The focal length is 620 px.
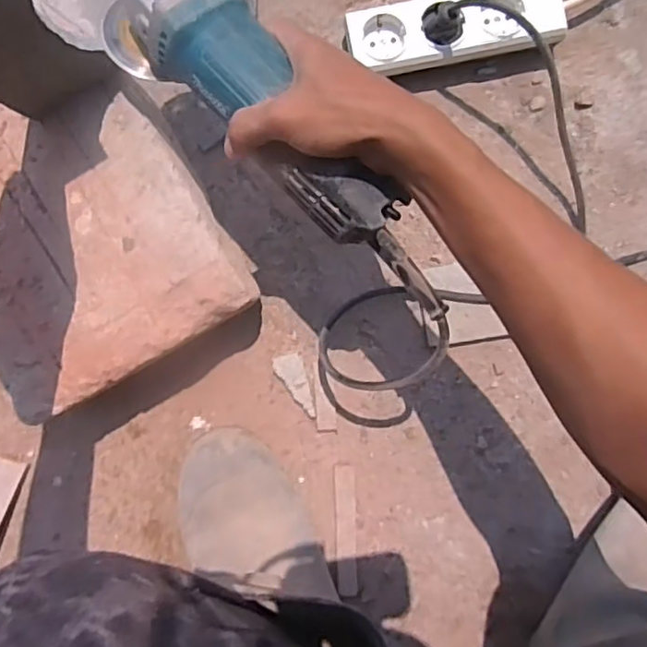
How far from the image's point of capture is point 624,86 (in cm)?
54.7

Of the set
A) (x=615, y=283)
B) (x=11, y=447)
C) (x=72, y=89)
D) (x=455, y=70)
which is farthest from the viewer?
(x=11, y=447)

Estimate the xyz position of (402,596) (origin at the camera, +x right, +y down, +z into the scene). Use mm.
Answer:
(69, 233, 595)

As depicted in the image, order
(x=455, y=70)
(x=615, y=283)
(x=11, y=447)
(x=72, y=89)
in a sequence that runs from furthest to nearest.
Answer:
(x=11, y=447) → (x=455, y=70) → (x=72, y=89) → (x=615, y=283)

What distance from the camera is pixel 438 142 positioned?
309 mm

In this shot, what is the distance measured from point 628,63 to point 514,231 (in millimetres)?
366

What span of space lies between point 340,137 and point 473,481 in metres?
0.366

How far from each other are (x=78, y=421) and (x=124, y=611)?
17.02 inches

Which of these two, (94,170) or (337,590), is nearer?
(94,170)

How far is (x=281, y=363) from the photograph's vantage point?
0.569m

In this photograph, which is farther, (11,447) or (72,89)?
(11,447)

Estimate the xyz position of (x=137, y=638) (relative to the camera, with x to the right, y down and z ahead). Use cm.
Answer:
(-5.1, 8.5, 18.8)

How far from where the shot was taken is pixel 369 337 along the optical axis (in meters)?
0.579

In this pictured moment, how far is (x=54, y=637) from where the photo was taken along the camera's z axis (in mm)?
184

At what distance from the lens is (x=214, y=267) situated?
47.5 cm

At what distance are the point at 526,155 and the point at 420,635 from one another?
434mm

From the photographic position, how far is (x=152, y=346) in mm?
486

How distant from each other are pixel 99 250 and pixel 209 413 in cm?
18.7

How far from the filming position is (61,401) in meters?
0.494

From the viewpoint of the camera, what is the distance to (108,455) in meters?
0.601

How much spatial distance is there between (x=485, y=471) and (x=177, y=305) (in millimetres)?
307

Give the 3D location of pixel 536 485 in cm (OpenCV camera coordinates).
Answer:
(18.6, 13.5, 57.9)

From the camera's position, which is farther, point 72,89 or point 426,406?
point 426,406
